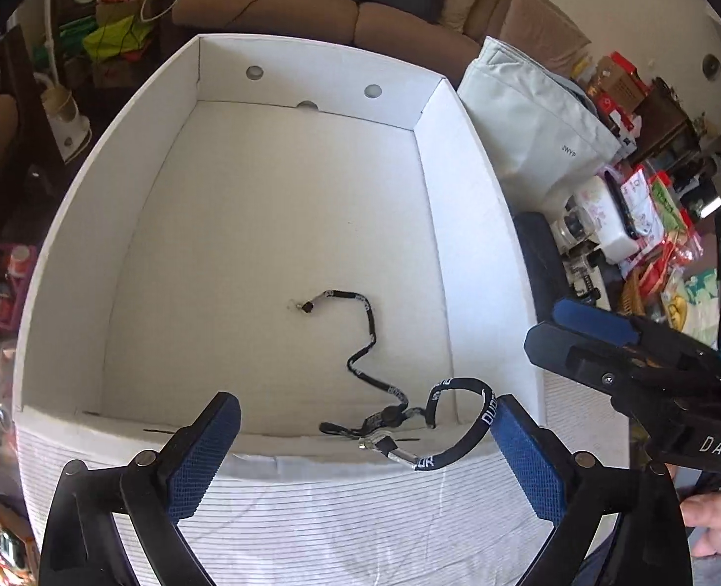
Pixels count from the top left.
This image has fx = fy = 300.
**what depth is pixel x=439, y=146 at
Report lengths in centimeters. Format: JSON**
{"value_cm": 31.1}

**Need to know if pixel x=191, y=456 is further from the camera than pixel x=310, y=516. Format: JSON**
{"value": false}

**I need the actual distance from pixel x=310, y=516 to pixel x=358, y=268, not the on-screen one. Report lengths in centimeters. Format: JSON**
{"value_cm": 21.5}

